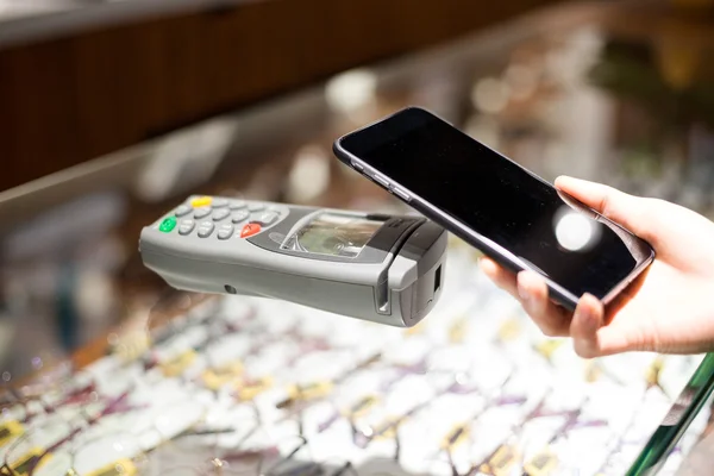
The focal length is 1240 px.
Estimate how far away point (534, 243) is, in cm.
53.4
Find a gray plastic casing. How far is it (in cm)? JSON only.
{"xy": [311, 276], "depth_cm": 54.5}
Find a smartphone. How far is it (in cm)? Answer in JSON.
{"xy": [498, 205], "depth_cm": 54.5}
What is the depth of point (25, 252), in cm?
67.4
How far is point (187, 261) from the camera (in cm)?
56.8
